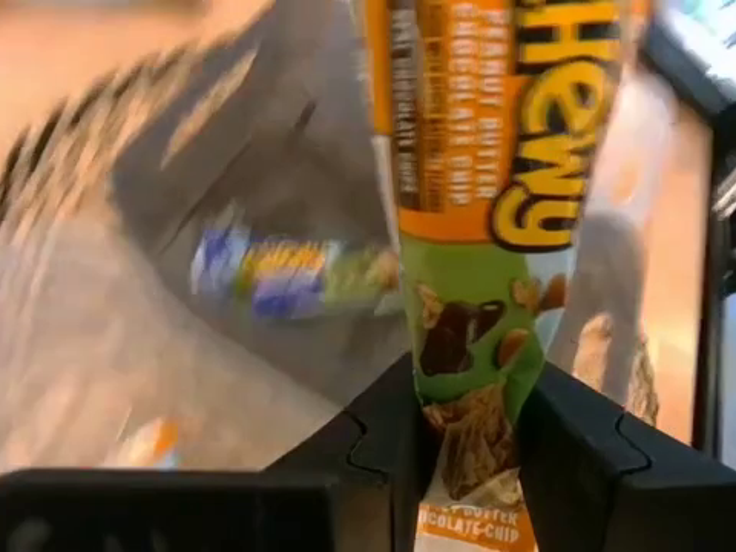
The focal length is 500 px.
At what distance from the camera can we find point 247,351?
215 mm

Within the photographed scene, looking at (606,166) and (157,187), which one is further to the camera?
(606,166)

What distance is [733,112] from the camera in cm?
50.6

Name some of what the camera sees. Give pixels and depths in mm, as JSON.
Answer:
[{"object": "orange bar", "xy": [483, 184], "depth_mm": 55}]

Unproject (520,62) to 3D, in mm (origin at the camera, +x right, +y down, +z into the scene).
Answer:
(15, -21, 49)

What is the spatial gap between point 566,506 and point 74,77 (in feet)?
0.853

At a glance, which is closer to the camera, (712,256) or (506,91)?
(506,91)

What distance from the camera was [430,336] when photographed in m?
0.068

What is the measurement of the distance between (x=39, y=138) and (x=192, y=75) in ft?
0.252

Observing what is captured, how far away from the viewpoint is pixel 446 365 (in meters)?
0.070

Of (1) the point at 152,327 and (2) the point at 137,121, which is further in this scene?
(2) the point at 137,121

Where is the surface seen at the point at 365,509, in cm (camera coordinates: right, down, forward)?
(0.0, 2.3, 4.9)

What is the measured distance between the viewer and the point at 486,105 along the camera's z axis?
51mm

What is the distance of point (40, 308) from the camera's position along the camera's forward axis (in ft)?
0.632

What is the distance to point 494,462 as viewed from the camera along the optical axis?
7.9 cm

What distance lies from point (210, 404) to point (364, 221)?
0.119 m

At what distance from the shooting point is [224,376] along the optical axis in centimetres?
20.9

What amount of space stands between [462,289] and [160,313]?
17.5 centimetres
